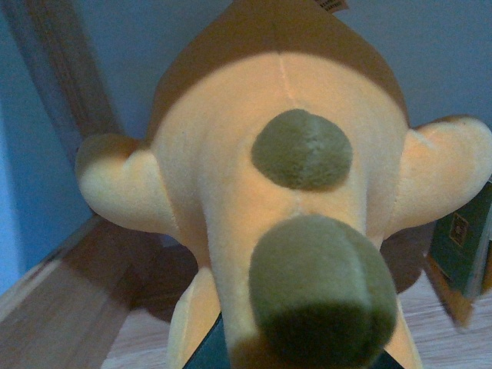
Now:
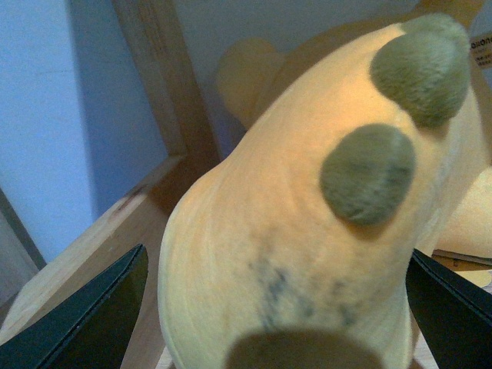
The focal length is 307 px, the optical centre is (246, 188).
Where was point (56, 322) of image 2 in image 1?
on the gripper
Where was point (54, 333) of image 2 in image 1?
on the gripper
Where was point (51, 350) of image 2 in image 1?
on the gripper
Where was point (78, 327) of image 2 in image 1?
out of view
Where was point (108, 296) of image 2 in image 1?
out of view
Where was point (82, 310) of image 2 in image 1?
on the gripper
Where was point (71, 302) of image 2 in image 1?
on the gripper
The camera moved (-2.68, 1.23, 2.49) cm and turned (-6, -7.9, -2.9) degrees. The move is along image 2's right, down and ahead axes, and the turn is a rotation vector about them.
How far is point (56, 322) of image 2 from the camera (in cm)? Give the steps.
Match in image 1: it moves with the camera, so can't triangulate
Depth by eye ≈ 6.9 cm
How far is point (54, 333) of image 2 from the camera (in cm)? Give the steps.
Match in image 1: it moves with the camera, so can't triangulate
Depth by eye ≈ 6.6 cm
